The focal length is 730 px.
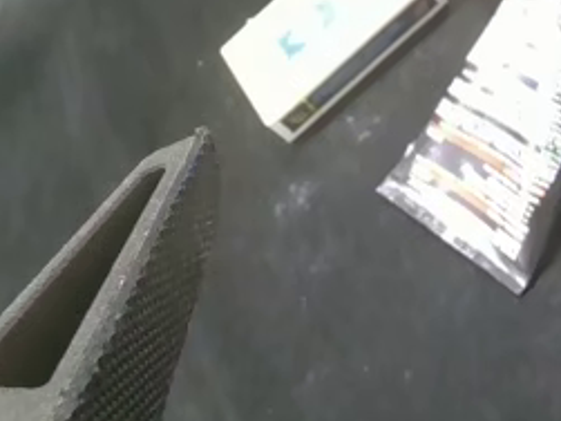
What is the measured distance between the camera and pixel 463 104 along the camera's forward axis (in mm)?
260

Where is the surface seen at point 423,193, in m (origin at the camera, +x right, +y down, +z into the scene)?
(0.056, -0.006, 0.276)

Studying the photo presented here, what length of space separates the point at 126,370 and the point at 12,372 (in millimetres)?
12

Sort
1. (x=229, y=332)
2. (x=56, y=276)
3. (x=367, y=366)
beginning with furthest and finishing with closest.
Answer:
(x=229, y=332) → (x=367, y=366) → (x=56, y=276)

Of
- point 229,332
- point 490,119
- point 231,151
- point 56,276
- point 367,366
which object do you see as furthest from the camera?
point 231,151

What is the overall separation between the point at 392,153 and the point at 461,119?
0.045 meters

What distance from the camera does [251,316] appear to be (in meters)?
0.314

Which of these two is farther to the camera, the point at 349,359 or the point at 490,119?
the point at 349,359

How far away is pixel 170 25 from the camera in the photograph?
430 mm

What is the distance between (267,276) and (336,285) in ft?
0.120

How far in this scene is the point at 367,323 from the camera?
0.277 m

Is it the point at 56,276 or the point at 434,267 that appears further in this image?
the point at 434,267

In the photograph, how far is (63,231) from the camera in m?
0.413

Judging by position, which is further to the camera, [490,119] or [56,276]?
[490,119]

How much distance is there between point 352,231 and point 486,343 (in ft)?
0.254

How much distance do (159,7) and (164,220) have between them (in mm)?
360

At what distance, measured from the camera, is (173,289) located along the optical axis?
0.109 m

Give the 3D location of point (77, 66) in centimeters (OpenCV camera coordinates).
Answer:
(-11.8, -8.7, 46.8)

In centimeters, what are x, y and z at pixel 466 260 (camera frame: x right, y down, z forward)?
(6.9, 1.9, 26.1)

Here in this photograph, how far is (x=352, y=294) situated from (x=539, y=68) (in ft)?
0.371

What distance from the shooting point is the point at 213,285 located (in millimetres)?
334

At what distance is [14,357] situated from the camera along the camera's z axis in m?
0.092

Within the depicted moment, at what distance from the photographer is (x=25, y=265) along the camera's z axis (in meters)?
0.422
